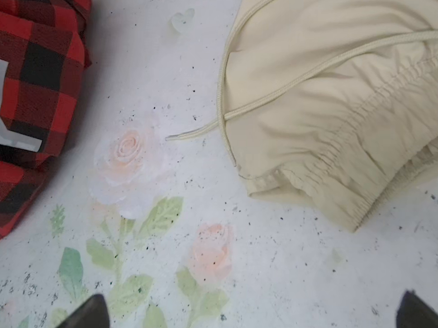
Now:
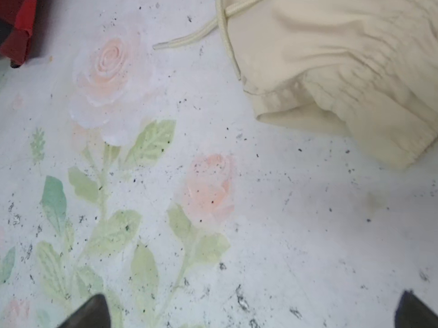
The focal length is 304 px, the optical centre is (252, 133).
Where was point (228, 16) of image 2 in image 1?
[226, 120]
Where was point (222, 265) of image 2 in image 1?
[223, 317]
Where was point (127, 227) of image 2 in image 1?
[140, 290]
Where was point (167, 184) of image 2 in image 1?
[175, 250]
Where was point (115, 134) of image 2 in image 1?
[131, 209]
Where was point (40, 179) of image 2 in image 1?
[58, 251]
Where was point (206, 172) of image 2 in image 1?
[208, 239]
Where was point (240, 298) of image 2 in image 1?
out of view
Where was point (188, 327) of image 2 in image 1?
out of view
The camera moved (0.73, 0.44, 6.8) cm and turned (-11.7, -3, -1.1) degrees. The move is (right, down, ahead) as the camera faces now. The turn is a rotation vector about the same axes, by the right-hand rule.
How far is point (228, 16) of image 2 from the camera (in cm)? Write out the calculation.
In image 1: (226, 120)
Lens distortion: small, but non-square pixels can throw off triangulation
Depth ≈ 19.8 cm
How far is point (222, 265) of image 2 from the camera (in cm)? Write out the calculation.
In image 1: (223, 317)
Lens distortion: small, but non-square pixels can throw off triangulation
Depth ≈ 19.3 cm
